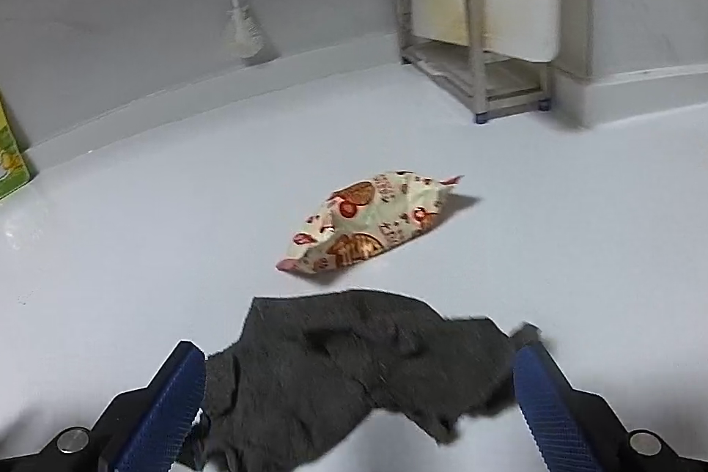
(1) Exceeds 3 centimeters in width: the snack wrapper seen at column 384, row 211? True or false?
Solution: true
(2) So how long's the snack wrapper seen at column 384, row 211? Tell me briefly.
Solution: Looks like 11.4 centimeters.
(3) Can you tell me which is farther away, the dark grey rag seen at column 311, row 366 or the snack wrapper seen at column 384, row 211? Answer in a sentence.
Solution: It would be the snack wrapper.
